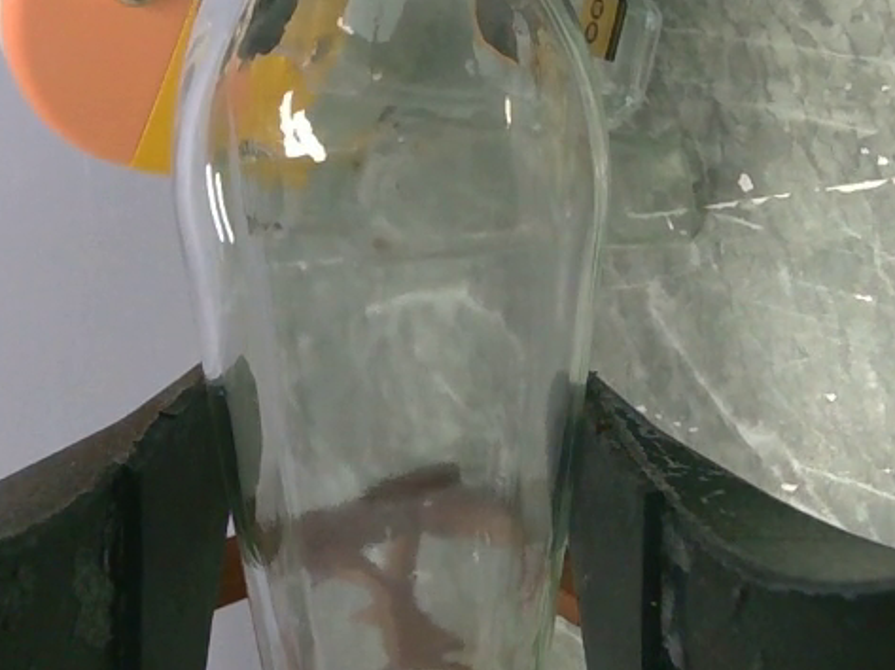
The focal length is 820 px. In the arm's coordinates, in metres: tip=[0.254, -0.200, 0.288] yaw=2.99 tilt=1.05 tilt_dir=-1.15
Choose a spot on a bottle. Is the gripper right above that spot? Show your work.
Bottle: at (368, 536)
Spot straight below the gripper: (872, 296)
Gap right in the picture ~ 0.021 m (measured parallel to the ground, though from here the point appears left of the landing spot)
Gap up in the picture ~ -0.015 m
Picture right, in the arm's axes = (cos(yaw), sin(yaw)) = (cos(2.99), sin(2.99)) = (-0.989, 0.151)
Picture up, in the arm's axes = (-sin(yaw), cos(yaw)) = (-0.151, -0.989)
Move = gap right * picture right + gap up * picture up = 0.021 * (-0.989, 0.151) + (-0.015) * (-0.151, -0.989) = (-0.019, 0.018) m
Target = tip + move = (0.254, -0.200) + (-0.019, 0.018) = (0.235, -0.182) m
Distance to move = sqrt((-0.019)**2 + 0.018**2) = 0.026 m
Lined up (within 0.02 m)? 0.026 >= 0.02, so no
